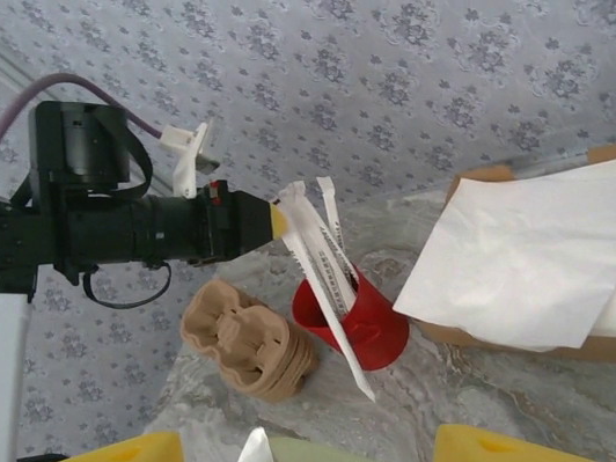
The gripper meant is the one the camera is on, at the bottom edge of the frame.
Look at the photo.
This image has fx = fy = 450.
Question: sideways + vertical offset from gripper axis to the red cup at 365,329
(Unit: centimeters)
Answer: 6.9 centimeters to the right, 19.1 centimeters down.

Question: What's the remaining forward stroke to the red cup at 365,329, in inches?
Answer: Approximately 13.9 inches.

